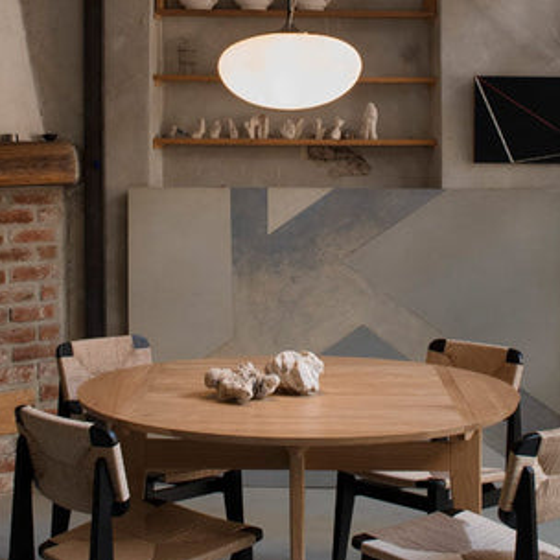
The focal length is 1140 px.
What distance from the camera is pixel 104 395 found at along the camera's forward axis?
3.11 metres

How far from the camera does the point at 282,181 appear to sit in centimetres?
503

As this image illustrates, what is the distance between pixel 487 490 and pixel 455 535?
576mm

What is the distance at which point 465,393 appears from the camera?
311cm

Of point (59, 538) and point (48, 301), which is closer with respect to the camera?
point (59, 538)

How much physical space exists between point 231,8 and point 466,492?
2.68 meters

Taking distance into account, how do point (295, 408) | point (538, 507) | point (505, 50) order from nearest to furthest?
point (538, 507), point (295, 408), point (505, 50)

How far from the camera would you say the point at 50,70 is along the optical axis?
190 inches

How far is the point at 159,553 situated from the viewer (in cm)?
276

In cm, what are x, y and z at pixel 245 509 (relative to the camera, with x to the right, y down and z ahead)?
(-13, 90, 454)

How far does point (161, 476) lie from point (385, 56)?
2.26 m

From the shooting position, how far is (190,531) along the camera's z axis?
2.90 meters

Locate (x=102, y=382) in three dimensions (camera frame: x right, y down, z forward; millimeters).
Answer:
(-512, 293, 3318)

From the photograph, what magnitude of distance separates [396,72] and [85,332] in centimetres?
178

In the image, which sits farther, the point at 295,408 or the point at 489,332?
the point at 489,332

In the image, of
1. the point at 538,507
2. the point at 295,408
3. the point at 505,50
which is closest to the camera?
the point at 538,507

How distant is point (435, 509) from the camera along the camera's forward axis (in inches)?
133

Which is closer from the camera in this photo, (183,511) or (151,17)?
(183,511)

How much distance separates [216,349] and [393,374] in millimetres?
1571

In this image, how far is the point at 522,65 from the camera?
4.76m

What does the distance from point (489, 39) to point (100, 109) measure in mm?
1665

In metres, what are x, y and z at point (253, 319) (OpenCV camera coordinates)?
(-0.11, 0.16, 4.84)

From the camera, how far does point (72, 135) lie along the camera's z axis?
485cm
